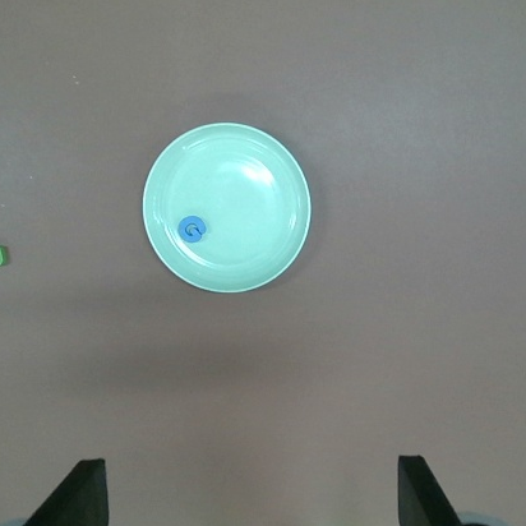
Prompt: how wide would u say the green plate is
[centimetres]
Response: 19.6

